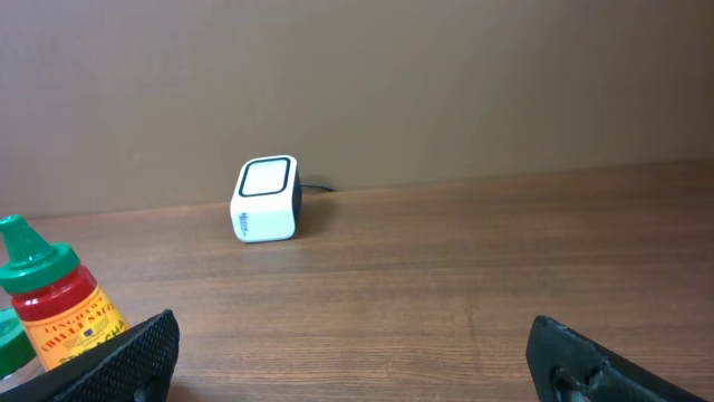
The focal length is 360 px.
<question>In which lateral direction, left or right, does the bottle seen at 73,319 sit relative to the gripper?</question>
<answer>Left, I think.</answer>
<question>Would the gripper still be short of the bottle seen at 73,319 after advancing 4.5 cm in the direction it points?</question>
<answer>Yes</answer>
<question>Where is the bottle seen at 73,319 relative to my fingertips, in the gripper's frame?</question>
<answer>Shift 18.5 cm to the left, 9.8 cm down and 10.8 cm forward.</answer>
